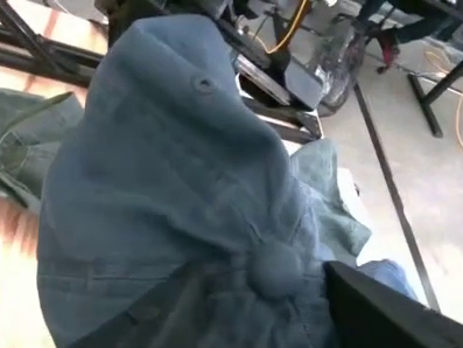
**Question:** gripper has to go left to reach the hat seen at column 174, row 202? Format: JSON
**Answer:** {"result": true}

**Question:** Going 0.8 inches along the direction the fingers point: short of the hat seen at column 174, row 202 still? Format: JSON
**Answer:** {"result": false}

**Question:** you're the gripper. is the top button seen at column 275, row 268 less than 1 inch from your fingertips? Format: JSON
**Answer:** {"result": true}

